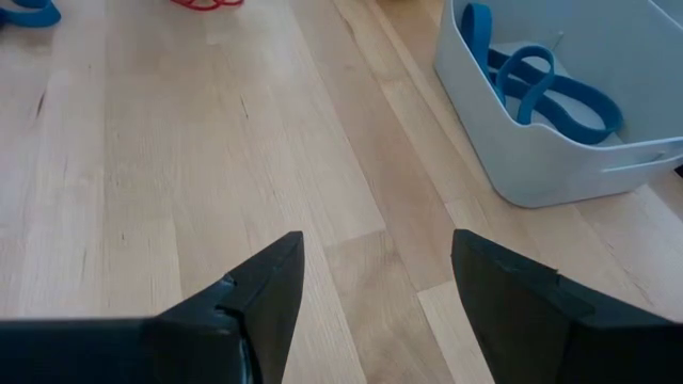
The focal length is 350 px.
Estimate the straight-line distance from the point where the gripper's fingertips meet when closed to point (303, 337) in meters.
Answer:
0.123

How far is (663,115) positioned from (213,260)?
0.339 metres

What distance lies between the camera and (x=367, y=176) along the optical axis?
267 mm

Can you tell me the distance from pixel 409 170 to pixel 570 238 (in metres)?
0.124

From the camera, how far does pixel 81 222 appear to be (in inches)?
9.43

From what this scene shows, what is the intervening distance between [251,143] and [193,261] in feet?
0.336

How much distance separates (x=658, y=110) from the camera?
0.846 ft

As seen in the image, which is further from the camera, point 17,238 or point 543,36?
point 543,36

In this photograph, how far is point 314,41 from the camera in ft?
1.147

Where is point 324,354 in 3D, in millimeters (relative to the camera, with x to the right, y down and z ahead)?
(-9, 95, 202)

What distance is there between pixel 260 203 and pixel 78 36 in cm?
27.6

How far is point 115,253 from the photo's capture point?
229 mm

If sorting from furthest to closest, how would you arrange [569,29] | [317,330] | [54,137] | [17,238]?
[569,29] → [54,137] → [17,238] → [317,330]

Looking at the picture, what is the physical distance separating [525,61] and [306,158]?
9.01 inches

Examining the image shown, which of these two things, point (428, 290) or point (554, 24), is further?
point (554, 24)

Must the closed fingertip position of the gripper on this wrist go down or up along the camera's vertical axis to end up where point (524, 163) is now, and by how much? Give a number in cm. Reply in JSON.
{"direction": "up", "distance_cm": 3.6}

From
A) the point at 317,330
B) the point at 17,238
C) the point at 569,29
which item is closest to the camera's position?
the point at 317,330

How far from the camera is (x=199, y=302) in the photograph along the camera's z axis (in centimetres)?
6.4

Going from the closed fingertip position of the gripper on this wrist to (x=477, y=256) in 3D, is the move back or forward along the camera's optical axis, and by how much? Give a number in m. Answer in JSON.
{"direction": "back", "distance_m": 0.022}

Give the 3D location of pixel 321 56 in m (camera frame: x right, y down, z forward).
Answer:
(-0.019, -0.132, 0.337)

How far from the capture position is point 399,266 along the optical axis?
23.1 cm

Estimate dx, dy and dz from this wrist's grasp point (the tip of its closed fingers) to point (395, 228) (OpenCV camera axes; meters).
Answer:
(0.028, 0.008, 0.136)

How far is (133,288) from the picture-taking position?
0.713 feet

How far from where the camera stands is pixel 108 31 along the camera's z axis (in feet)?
1.141

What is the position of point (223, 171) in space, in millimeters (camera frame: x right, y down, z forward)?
(-90, -16, 265)

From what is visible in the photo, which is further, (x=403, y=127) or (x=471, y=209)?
(x=403, y=127)

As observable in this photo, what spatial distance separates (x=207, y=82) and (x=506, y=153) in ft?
0.842
